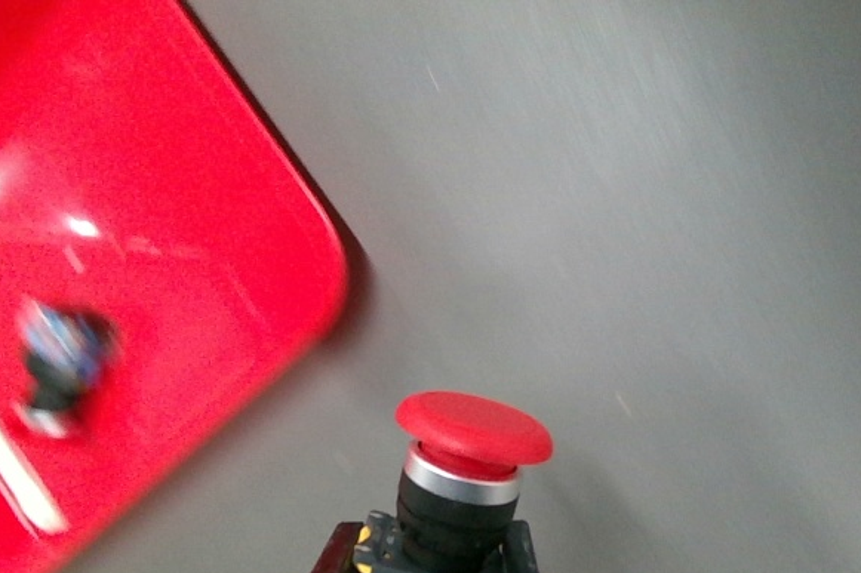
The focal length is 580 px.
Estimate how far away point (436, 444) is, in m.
0.129
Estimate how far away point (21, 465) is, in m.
0.363
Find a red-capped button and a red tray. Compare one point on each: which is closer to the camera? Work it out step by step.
Red-capped button: at (473, 428), depth: about 13.1 cm
Red tray: at (150, 206), depth: about 31.2 cm
Compare the depths: 13.1 < 31.2
Answer: red-capped button
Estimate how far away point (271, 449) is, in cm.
30.4
